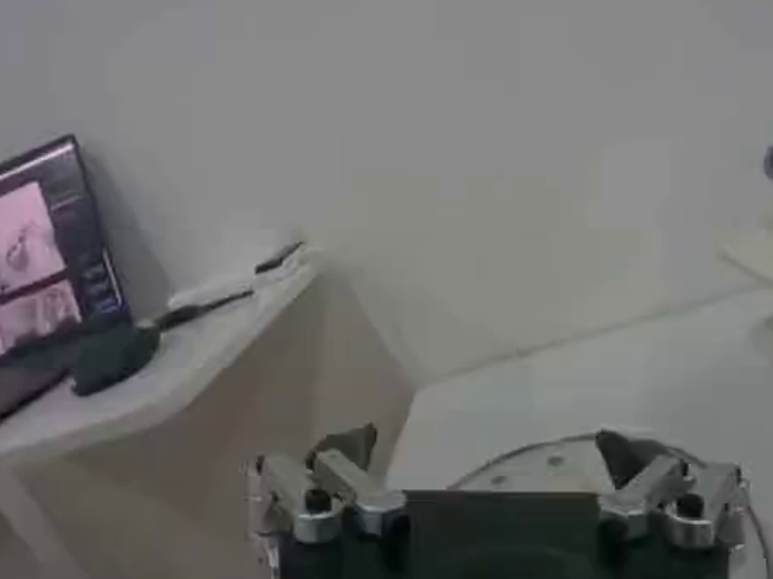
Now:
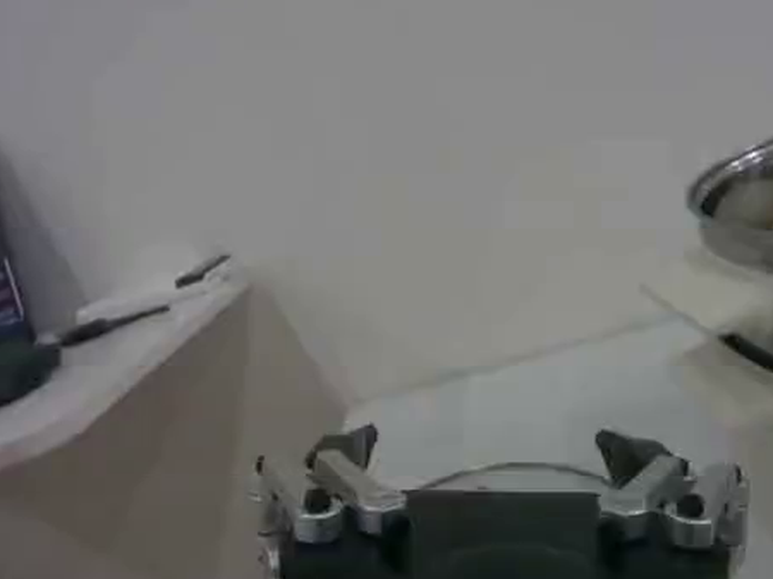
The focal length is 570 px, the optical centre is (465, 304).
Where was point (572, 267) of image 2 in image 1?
[639, 242]
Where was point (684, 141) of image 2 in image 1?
[754, 109]
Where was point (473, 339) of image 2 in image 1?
[539, 317]
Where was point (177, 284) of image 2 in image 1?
[257, 271]
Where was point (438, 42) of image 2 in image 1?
[500, 22]
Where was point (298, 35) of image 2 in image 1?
[362, 25]
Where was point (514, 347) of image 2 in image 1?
[580, 325]
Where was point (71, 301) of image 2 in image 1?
[163, 289]
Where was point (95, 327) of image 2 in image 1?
[186, 312]
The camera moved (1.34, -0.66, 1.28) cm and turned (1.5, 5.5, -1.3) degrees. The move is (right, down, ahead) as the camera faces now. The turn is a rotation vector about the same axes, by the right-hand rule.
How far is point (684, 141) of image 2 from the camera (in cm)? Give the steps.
Match in image 1: (754, 109)
Lens distortion: small
With the camera's turn undone = (754, 109) rotated by (-1.5, -5.5, 1.3) degrees = (690, 139)
Parallax in x = 690 - 684 = 6 px, too small to triangulate
Estimated depth ≈ 60.4 cm
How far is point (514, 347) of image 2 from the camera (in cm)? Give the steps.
Match in image 1: (580, 325)
Lens distortion: small
With the camera's turn undone = (580, 325) rotated by (-1.5, -5.5, 1.3) degrees = (523, 342)
Parallax in x = 523 - 514 = 9 px, too small to triangulate
Estimated depth ≈ 68.7 cm
